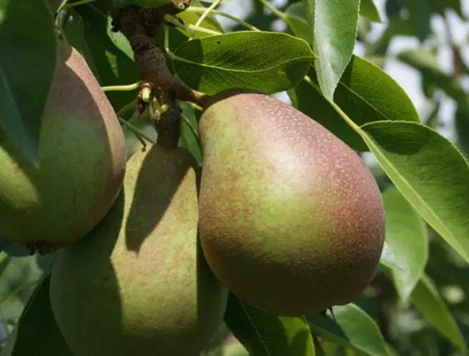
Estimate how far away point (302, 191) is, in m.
0.70
